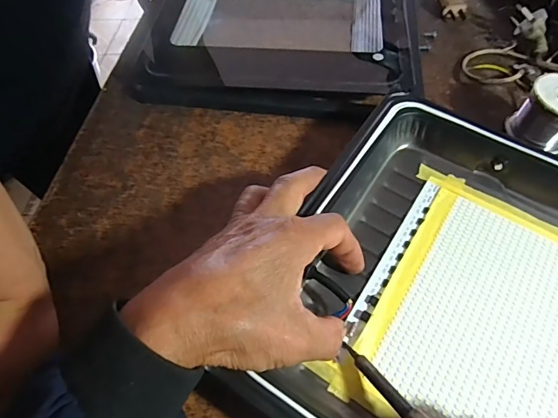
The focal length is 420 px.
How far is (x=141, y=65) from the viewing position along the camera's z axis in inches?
16.26

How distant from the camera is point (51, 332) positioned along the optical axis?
0.839ft

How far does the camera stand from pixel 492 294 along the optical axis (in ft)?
0.954

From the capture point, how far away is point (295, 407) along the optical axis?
8.73 inches

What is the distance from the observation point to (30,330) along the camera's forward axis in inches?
9.55

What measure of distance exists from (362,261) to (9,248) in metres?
0.217

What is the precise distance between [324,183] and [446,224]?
0.333ft

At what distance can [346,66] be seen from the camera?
41.4 centimetres

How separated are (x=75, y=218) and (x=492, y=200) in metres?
0.330

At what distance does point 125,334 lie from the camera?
7.32 inches

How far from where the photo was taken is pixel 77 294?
0.933 ft

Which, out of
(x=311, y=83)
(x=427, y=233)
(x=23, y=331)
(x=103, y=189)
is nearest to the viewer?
(x=23, y=331)

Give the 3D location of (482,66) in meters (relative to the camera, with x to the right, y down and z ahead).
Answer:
(0.216, -0.151, 0.446)

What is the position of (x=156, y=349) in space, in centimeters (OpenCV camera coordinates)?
(-5.4, 6.1, 18.3)

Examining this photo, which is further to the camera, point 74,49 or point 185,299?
point 74,49

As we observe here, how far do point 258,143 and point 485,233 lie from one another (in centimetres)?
20.0

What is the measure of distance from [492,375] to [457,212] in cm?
12.0

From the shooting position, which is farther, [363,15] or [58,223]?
[363,15]

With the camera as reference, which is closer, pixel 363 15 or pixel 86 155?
pixel 86 155

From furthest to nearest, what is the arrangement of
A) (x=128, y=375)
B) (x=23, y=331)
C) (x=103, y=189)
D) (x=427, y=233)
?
(x=103, y=189), (x=427, y=233), (x=23, y=331), (x=128, y=375)

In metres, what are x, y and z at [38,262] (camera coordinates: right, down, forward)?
(-0.151, 0.033, 0.260)

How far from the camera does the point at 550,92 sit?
1.136 ft
